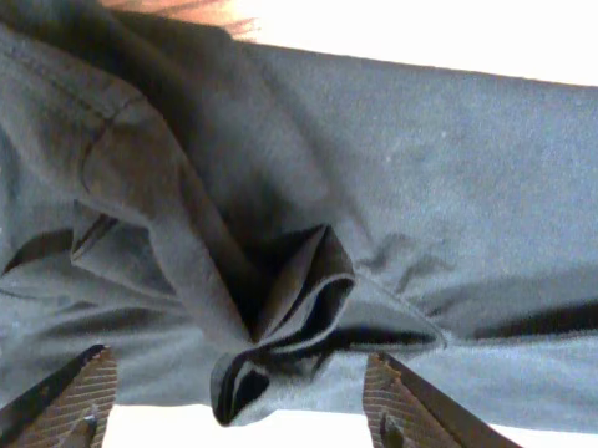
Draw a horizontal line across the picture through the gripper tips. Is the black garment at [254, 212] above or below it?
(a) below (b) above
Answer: b
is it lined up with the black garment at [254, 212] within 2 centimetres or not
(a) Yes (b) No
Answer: a
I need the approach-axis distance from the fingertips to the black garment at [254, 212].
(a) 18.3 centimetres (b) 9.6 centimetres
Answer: b
